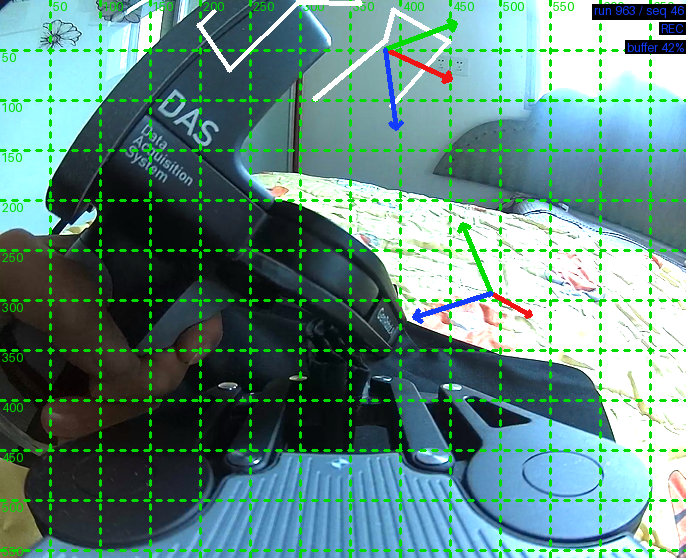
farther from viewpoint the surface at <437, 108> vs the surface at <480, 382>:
The surface at <437, 108>
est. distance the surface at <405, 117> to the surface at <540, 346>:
5ft
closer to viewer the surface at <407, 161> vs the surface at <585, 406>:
The surface at <585, 406>
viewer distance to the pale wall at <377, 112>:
5ft
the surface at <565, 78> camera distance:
4ft
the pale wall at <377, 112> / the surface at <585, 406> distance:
6ft
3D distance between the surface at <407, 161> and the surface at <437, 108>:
1ft
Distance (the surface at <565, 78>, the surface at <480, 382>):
6ft
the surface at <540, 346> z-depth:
1ft
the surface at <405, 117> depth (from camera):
5ft
